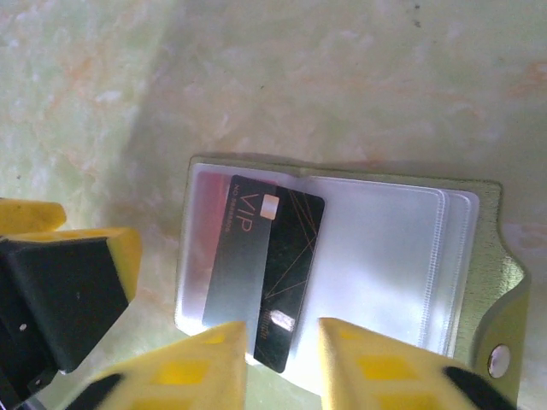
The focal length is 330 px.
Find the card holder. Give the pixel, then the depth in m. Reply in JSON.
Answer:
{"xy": [376, 257], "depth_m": 0.137}

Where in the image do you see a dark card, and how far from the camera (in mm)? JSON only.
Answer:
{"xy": [269, 273], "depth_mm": 160}

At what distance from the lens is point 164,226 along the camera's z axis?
0.21 metres

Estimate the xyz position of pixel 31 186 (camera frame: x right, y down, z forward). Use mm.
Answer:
(-221, -17, 297)

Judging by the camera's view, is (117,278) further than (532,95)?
Yes

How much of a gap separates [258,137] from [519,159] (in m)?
0.12

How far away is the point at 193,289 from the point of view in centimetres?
18.7

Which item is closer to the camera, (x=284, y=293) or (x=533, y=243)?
(x=533, y=243)

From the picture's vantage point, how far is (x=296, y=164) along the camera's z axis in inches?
6.65

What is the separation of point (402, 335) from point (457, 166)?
7.2 centimetres

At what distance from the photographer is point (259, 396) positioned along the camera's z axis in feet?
0.59

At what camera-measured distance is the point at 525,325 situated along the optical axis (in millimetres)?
123

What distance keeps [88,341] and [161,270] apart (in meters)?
0.07

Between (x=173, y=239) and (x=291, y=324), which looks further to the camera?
(x=173, y=239)

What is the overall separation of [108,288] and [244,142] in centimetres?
9.9

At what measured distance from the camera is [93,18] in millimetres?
252

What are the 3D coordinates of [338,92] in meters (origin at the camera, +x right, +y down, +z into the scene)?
(0.030, -0.054, 0.158)

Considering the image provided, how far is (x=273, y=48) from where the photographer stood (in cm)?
17.5

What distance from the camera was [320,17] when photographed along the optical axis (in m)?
0.16
